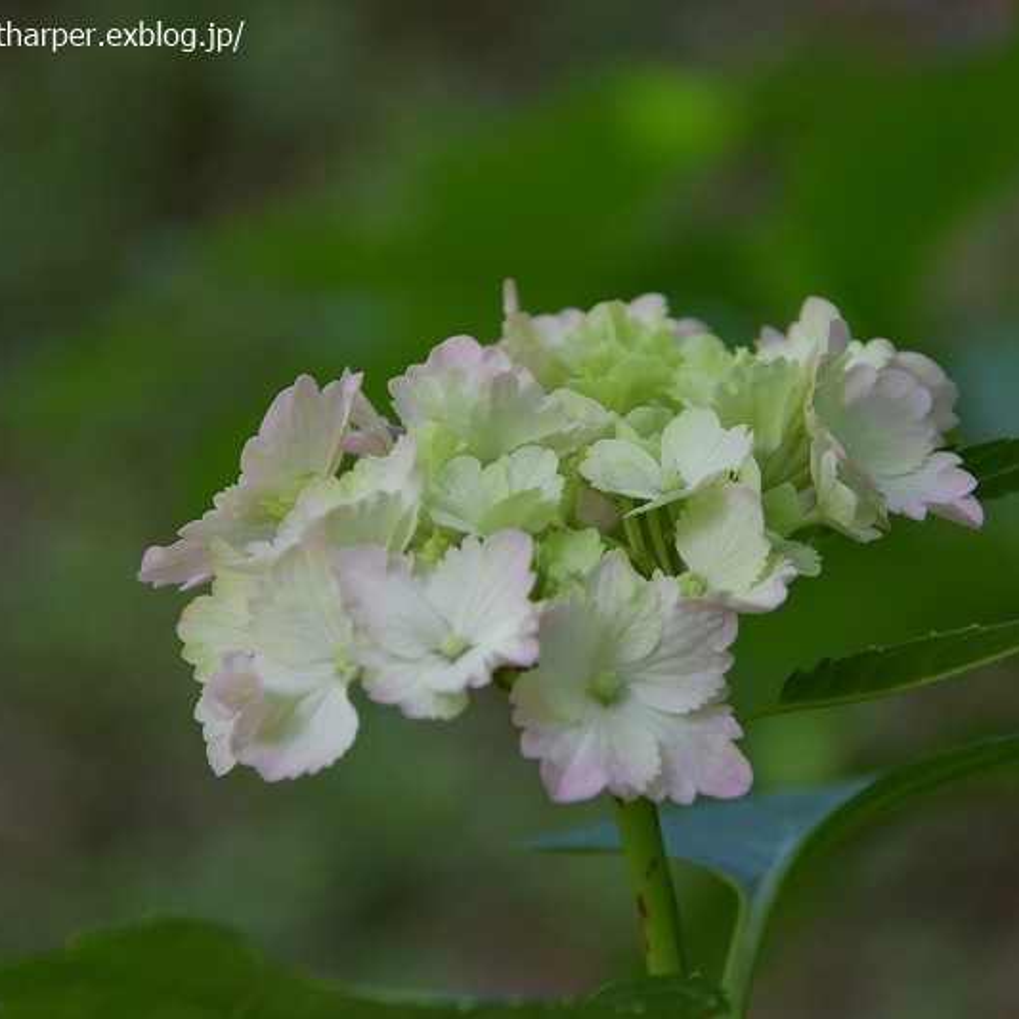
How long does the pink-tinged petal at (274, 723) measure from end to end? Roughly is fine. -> 24 mm
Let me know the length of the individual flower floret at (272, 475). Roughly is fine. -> 45 mm
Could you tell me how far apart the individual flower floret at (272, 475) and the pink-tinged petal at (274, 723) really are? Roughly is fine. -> 44 mm
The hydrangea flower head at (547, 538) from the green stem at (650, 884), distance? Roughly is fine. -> 57 mm
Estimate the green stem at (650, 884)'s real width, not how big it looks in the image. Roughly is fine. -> 6 mm
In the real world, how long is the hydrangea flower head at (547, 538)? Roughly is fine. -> 122 mm
